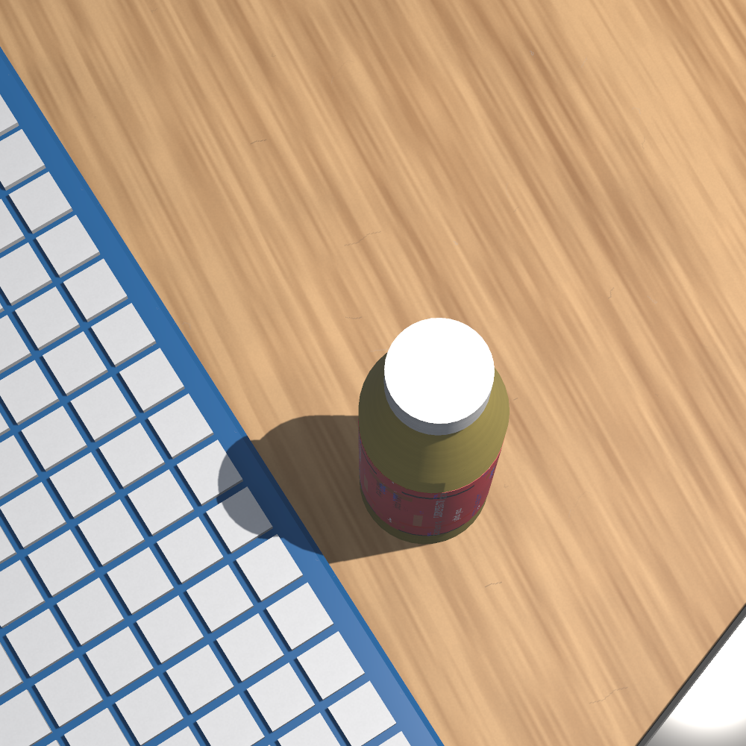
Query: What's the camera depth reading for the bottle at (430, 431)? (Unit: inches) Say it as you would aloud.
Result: Twenty inches.
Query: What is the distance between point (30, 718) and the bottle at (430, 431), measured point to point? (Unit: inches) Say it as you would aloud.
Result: Seven inches.
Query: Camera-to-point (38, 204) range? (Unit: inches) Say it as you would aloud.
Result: Twenty-six inches.
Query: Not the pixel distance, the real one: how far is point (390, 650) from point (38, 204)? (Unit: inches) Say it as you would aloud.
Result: Eight inches.
